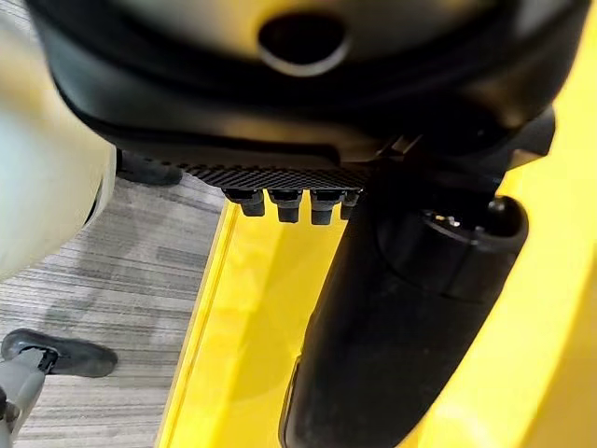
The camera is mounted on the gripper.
Please determine whether the surface at 54,383 is closer to the camera than the surface at 191,160.
no

What depth does the camera see the surface at 442,321 at?
2.6 in

what is distance between the surface at 171,258 and the surface at 108,283
4.7 in

If I'm looking through this camera, how far away is the surface at 132,231?
22.2 in

What distance is the surface at 171,258 from the camera at?
23.8 in

What's the depth to the surface at 159,275?
23.6 in

